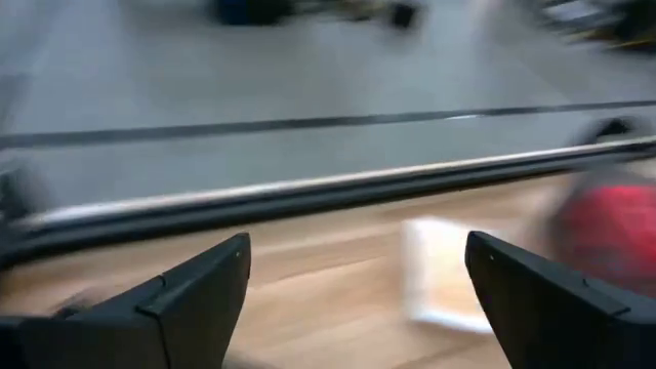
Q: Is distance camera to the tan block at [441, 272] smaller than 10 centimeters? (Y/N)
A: N
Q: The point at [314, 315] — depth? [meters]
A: Maybe 0.231 meters.
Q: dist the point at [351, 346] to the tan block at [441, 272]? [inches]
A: Around 3.9 inches.
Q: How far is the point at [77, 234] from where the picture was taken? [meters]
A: Looks like 0.228 meters.
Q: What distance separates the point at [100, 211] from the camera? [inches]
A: That's 9.4 inches.
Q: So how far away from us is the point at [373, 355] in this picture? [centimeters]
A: The depth is 22.0 centimeters.
